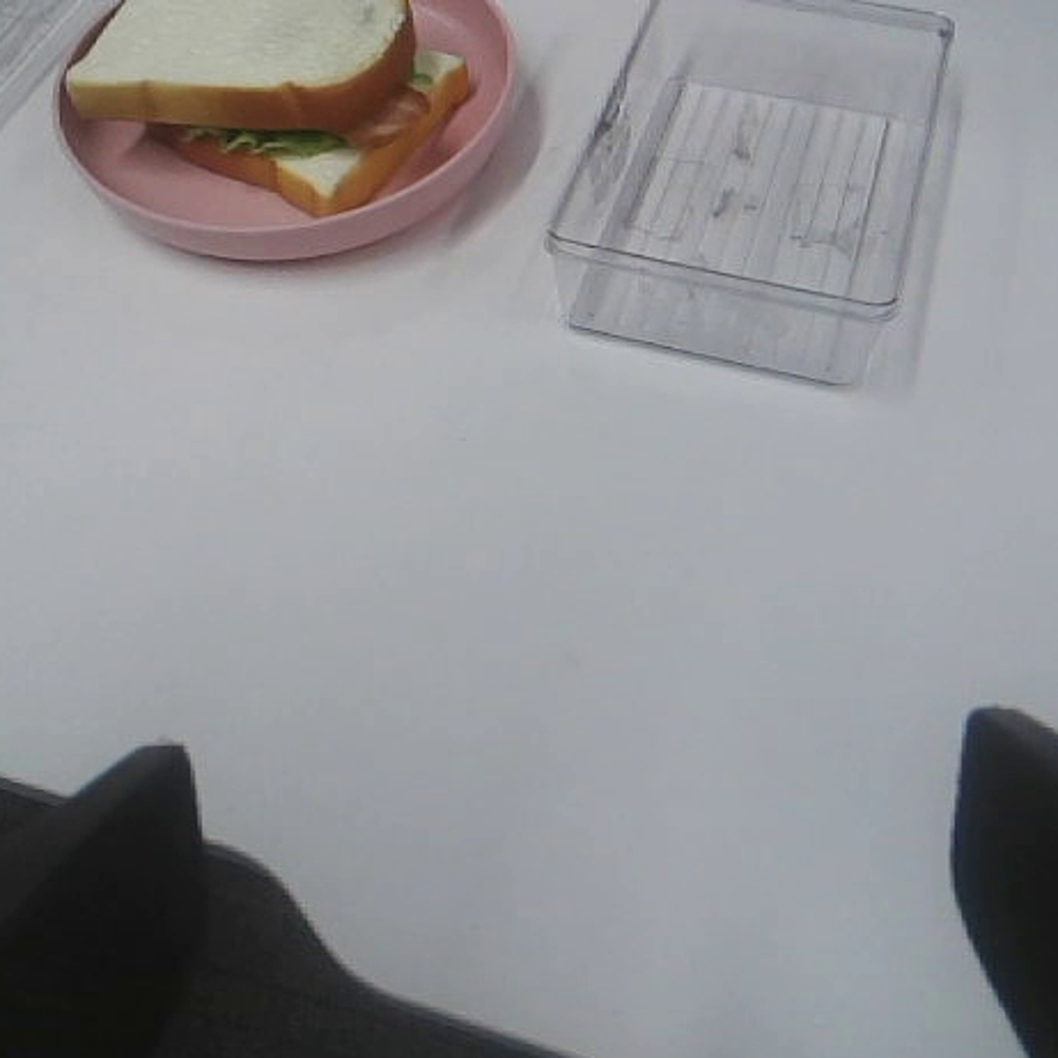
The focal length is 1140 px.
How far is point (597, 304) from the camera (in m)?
0.455
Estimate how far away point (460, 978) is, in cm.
32.9
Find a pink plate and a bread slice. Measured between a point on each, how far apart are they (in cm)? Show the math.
Pink plate: at (173, 200), depth ~ 50.3 cm
Bread slice: at (214, 63), depth ~ 47.7 cm
Difference across the image ~ 5.6 cm
Depth difference = 50.3 - 47.7 = 2.6 cm
Straight-line distance = sqrt(difference across the image**2 + depth difference**2) = sqrt(5.6**2 + 2.6**2) = 6.2 cm
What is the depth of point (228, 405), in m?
0.448
